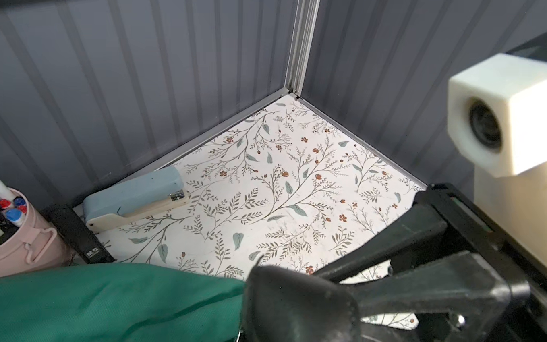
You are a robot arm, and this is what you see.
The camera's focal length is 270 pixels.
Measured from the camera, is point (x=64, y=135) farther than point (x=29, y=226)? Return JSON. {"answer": true}
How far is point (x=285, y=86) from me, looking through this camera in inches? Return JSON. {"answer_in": 32}
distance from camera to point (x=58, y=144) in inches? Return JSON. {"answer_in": 17}
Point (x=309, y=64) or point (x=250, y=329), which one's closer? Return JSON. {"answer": "point (x=250, y=329)"}
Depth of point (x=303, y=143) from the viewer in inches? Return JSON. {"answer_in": 26}
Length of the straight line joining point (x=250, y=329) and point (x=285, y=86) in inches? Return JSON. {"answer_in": 31}
